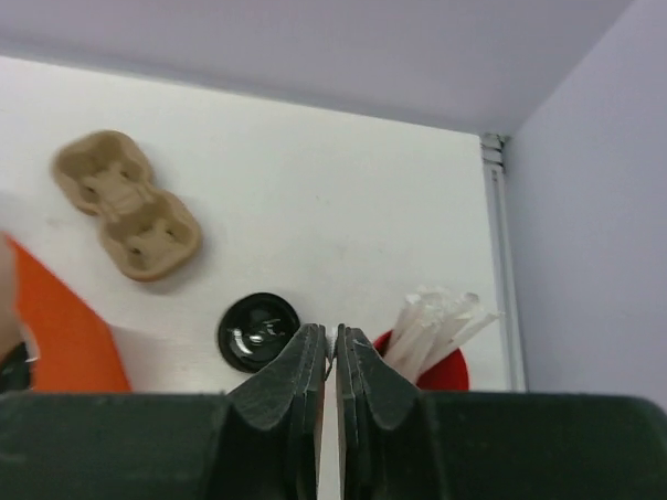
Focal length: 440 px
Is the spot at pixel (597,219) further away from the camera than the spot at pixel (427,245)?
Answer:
no
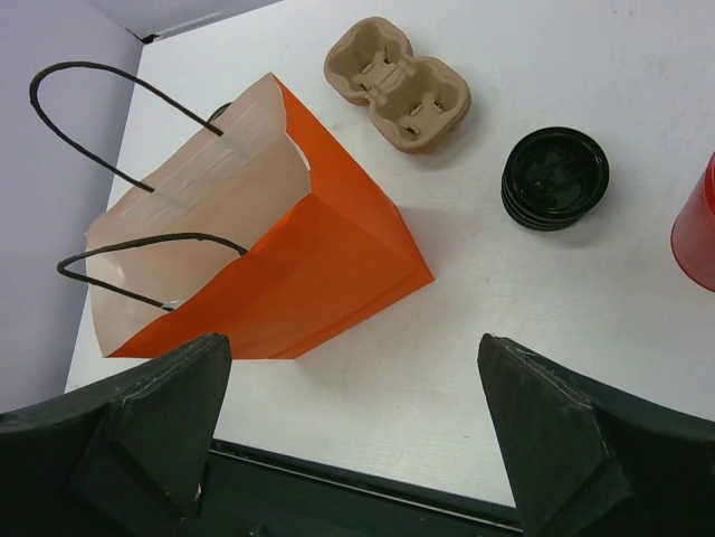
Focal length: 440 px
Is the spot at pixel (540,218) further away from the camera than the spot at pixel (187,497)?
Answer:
yes
